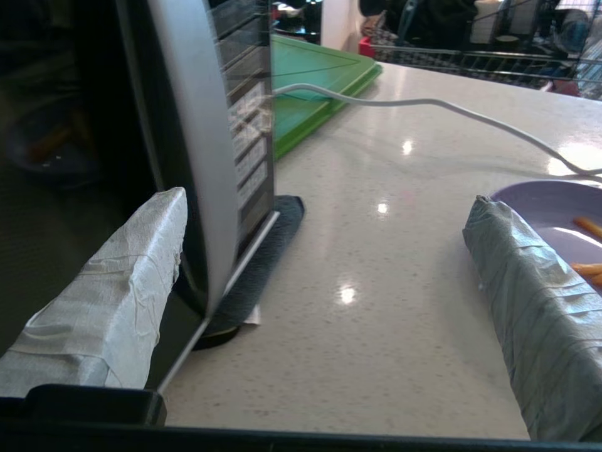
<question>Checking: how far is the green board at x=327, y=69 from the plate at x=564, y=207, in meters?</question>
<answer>About 0.383 m.</answer>
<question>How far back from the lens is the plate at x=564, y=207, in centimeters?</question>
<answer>About 42.4 cm.</answer>
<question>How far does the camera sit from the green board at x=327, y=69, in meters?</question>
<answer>About 0.631 m.</answer>
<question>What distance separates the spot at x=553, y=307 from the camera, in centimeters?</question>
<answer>About 8.7 cm.</answer>
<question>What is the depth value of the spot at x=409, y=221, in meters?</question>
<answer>About 0.409 m.</answer>
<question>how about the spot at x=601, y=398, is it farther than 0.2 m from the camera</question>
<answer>Nope.</answer>
